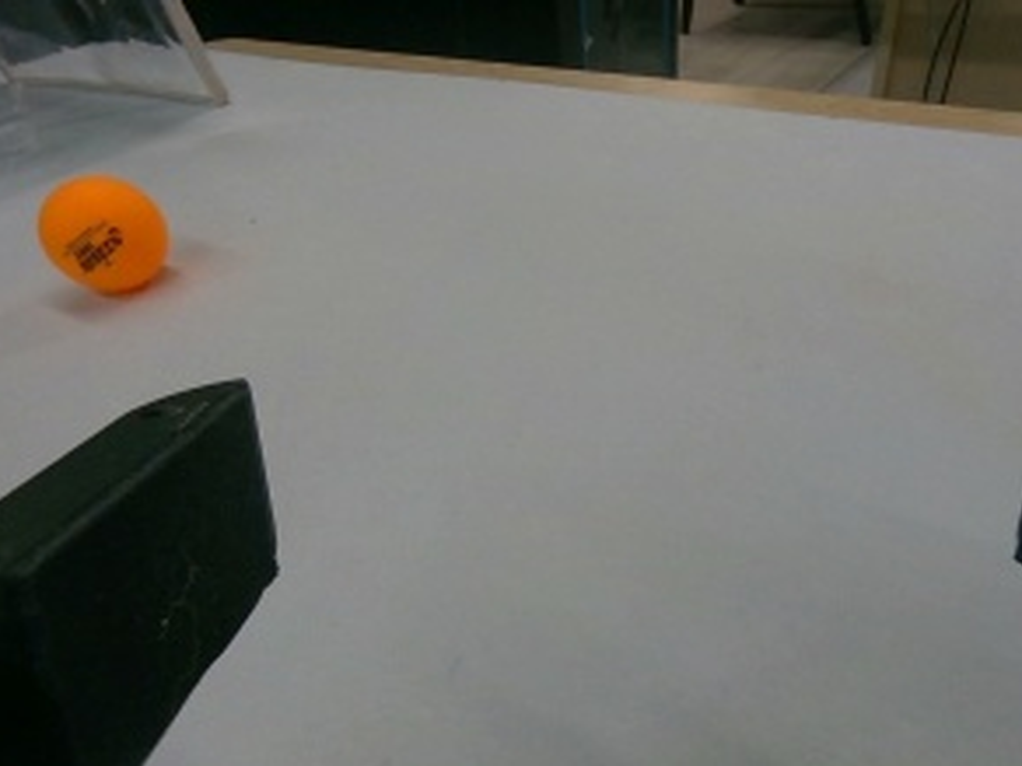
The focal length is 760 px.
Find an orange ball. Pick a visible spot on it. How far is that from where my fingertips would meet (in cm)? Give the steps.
Where the fingertips would meet: at (650, 463), depth ≈ 11.2 cm
Orange ball: at (103, 232), depth ≈ 25.8 cm
Forward = object depth - fingertip depth = 25.8 - 11.2 = 14.6 cm
Right of the fingertips ≈ -17.5 cm
Down from the fingertips ≈ -7.0 cm
Straight-line distance = sqrt(forward^2 + right^2 + down^2) = sqrt(14.6^2 + (-17.5)^2 + (-7.0)^2) = 23.8 cm
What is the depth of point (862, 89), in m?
2.408
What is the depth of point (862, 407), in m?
0.204
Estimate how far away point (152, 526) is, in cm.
6.7
